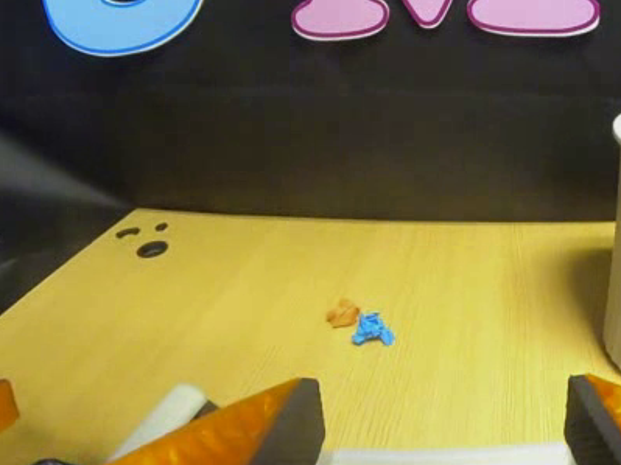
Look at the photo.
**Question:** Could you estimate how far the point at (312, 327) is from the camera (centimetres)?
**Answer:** about 55.8 centimeters

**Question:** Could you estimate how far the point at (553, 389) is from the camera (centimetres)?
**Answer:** about 40.1 centimeters

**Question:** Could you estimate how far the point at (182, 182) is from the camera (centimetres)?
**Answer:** about 81.6 centimeters

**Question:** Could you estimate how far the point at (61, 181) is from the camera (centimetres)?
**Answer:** about 85.8 centimeters

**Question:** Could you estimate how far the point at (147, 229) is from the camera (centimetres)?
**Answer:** about 84.0 centimeters

